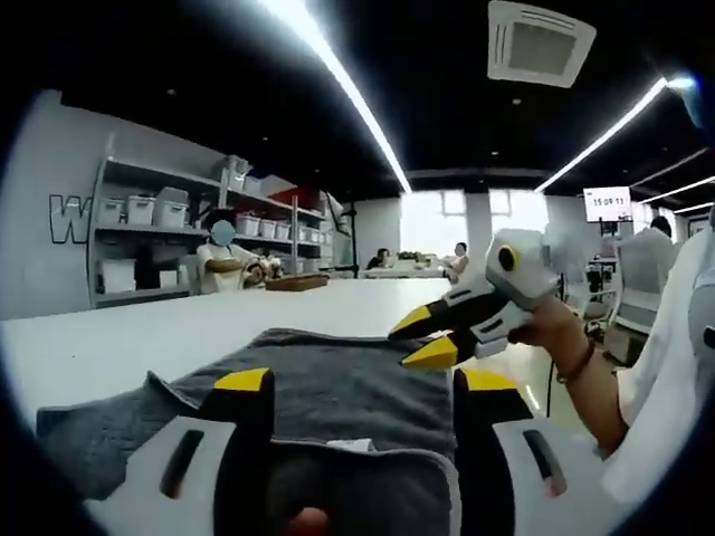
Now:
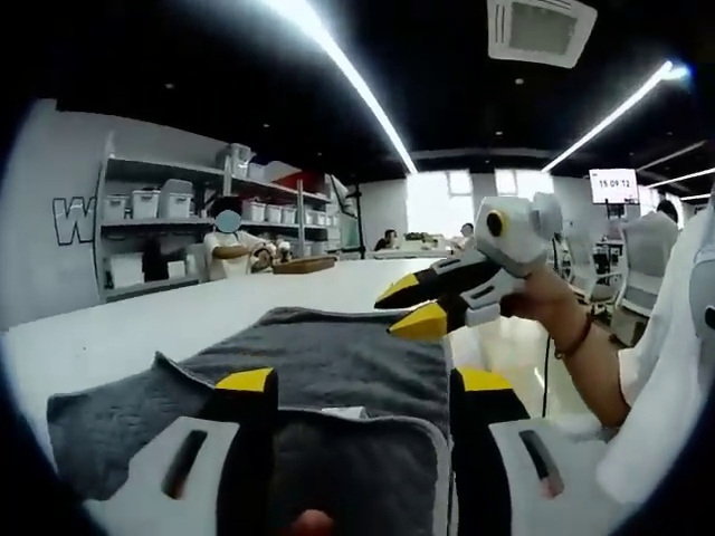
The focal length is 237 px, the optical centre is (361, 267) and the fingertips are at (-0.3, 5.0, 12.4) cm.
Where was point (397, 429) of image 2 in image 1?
[408, 461]
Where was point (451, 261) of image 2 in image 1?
[462, 292]
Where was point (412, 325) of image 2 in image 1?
[424, 359]
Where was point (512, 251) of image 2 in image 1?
[522, 286]
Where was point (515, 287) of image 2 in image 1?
[523, 320]
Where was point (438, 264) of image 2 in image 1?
[449, 295]
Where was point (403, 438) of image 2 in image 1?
[414, 470]
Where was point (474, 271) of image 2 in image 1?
[483, 303]
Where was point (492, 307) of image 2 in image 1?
[500, 341]
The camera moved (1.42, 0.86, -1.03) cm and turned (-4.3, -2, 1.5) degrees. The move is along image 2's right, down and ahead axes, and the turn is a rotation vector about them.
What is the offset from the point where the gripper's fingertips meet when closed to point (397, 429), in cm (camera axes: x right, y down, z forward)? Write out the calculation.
In image 1: (408, 461)
Lens distortion: too large to triangulate
Depth by eye ~ 13.9 cm
Right of the camera ~ 2.6 cm
Down from the camera ~ 11.6 cm
Offset = (right, down, depth) - fingertips = (2.6, 11.6, 13.9) - (-0.3, 5.0, 12.4) = (2.9, 6.6, 1.5) cm
If I closed now, would that point be between the fingertips? no
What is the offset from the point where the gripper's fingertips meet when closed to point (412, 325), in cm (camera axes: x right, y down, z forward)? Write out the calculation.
In image 1: (424, 359)
Lens distortion: too large to triangulate
Depth by eye ~ 18.2 cm
Right of the camera ~ 4.1 cm
Down from the camera ~ 4.7 cm
Offset = (right, down, depth) - fingertips = (4.1, 4.7, 18.2) - (-0.3, 5.0, 12.4) = (4.4, -0.3, 5.8) cm
If I closed now, would that point be between the fingertips? no
